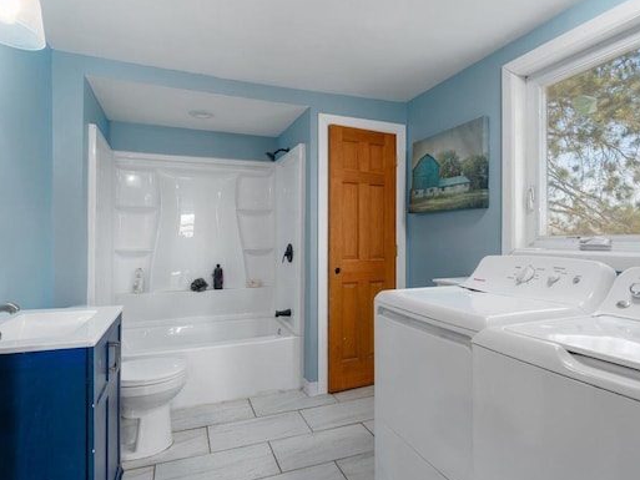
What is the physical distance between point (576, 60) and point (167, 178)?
10.6 ft

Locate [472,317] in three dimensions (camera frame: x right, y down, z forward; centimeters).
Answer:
(49, 25, 115)

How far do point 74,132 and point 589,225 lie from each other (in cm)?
292

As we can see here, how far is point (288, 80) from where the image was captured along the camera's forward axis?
2.56m

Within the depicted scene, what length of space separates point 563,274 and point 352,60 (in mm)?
1736

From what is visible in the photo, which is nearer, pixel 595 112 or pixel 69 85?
pixel 595 112

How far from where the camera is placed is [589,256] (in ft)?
5.53

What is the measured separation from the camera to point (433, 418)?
4.22 feet

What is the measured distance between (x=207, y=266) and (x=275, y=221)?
2.70 ft

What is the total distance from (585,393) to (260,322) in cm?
302

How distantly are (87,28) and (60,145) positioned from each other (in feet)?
2.23

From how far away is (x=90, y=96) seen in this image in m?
2.37

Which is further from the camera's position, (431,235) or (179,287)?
(179,287)

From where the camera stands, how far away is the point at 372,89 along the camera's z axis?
2.74 m

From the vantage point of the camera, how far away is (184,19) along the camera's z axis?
1.84 metres

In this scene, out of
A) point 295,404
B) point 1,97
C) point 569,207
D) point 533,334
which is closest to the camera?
point 533,334

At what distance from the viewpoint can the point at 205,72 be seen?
244 cm

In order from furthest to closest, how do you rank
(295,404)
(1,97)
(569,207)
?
1. (295,404)
2. (569,207)
3. (1,97)

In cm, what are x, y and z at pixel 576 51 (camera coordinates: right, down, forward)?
(128, -94, 178)

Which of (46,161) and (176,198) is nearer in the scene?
(46,161)

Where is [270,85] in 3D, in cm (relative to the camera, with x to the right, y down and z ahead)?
(-38, -116, 264)

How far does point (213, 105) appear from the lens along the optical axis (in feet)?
8.96

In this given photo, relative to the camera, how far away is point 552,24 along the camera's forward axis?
6.09 ft
